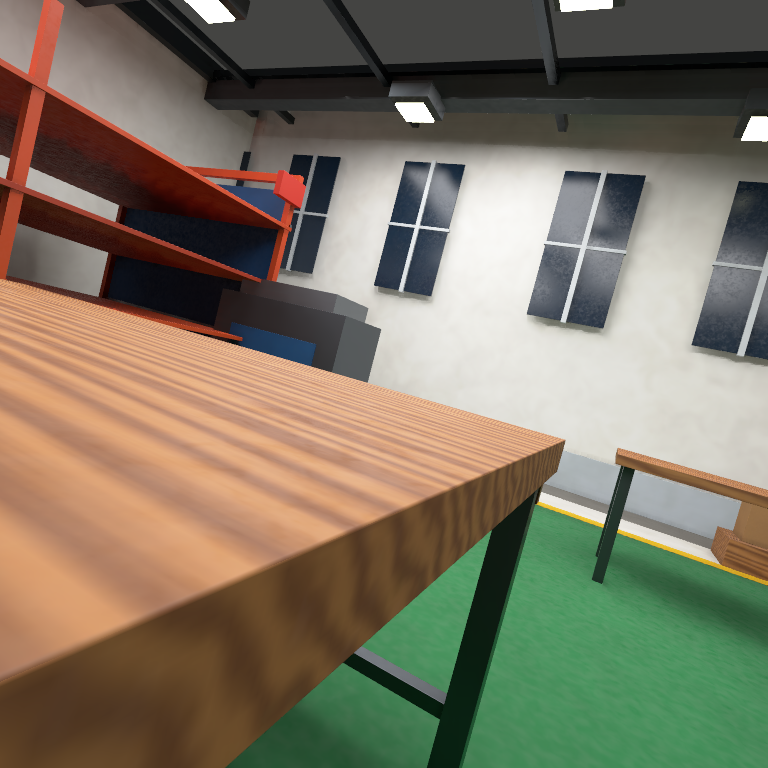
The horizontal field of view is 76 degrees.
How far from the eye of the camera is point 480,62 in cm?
544.8

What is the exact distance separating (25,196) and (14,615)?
12.133ft

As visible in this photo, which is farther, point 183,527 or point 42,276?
point 42,276

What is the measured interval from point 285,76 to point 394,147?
5.657 ft

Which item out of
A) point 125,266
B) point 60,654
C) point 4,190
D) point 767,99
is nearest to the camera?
point 60,654

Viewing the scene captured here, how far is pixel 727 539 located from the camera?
4.128m

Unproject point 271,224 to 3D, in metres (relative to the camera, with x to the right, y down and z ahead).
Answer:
(-1.089, -1.544, 4.768)

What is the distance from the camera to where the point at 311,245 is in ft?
24.775

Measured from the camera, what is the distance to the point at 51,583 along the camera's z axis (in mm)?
129

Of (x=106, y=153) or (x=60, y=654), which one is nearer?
(x=60, y=654)

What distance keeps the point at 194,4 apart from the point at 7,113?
7.920 feet

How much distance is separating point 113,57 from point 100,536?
794.1 centimetres

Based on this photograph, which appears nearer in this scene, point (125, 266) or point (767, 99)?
point (767, 99)

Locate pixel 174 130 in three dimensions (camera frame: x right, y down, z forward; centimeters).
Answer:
(-300.9, -364.1, 707.4)

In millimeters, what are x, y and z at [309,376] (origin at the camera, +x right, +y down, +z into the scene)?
(-163, -16, 1076)

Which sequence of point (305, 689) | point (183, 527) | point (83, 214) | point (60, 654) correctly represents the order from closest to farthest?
point (60, 654) < point (183, 527) < point (305, 689) < point (83, 214)

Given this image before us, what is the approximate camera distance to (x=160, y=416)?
0.347 meters

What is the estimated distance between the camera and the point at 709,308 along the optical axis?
528.5cm

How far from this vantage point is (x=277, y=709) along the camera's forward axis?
0.666ft

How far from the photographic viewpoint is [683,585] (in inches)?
129.92

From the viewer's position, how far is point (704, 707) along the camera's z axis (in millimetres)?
1855

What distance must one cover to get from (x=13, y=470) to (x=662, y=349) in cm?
629.2

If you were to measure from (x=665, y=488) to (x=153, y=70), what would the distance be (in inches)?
324.78
